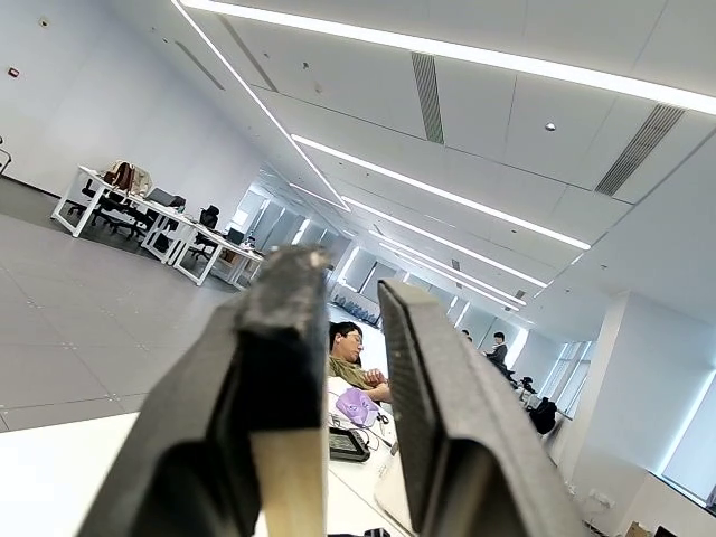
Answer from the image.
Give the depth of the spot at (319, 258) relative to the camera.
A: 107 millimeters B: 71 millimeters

B

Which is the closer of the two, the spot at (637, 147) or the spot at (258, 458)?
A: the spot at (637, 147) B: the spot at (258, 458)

B

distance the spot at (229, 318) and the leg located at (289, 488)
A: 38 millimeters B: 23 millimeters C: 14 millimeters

A

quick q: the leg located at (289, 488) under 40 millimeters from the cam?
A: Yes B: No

B

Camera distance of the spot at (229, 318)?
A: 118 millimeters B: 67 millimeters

B

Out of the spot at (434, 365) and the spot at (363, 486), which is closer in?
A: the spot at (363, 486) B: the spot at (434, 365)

B

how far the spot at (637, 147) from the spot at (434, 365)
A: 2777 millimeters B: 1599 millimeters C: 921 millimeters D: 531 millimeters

A

